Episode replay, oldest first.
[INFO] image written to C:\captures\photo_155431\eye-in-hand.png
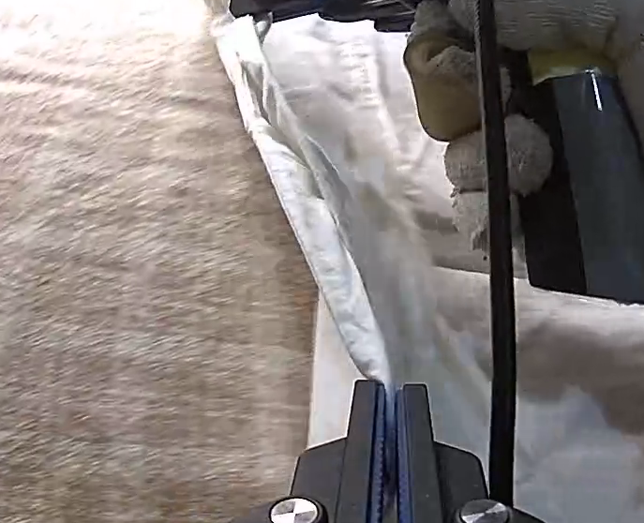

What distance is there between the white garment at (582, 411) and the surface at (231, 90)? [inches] 8.8 in
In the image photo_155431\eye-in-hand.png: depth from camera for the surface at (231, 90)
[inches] 11.0 in
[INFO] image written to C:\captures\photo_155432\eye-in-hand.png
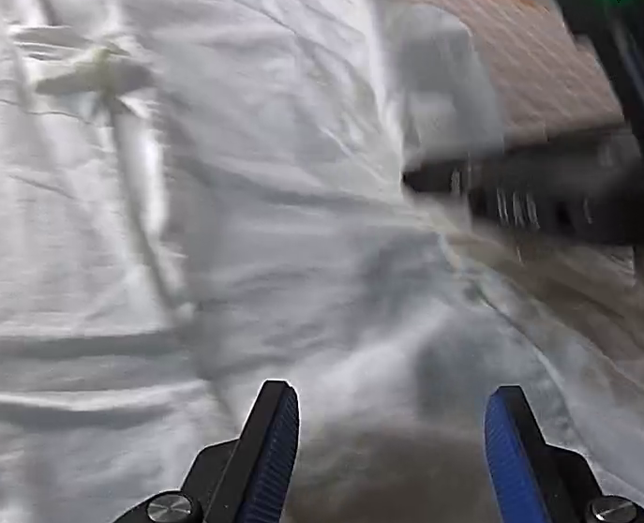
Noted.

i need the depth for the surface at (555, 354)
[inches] 10.1 in
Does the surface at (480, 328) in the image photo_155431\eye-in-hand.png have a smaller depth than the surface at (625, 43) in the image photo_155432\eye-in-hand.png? Nope
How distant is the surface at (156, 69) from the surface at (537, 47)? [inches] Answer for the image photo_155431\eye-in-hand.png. 8.2 in
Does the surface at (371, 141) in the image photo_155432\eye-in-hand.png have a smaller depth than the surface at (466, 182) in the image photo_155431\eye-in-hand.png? Nope
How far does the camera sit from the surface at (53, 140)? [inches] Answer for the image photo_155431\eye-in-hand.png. 9.2 in
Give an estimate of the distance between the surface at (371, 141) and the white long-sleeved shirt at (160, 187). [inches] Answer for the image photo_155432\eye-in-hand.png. 5.5 in
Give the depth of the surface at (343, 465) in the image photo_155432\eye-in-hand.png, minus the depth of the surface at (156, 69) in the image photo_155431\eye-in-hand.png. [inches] -3.6 in
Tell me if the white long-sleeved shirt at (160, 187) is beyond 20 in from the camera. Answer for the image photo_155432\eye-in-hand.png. Nope
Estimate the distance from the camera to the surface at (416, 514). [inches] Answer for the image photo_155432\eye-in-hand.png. 7.5 in
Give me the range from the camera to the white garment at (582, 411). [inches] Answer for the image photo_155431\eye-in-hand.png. 8.9 in
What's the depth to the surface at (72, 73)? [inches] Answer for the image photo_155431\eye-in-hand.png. 10.6 in
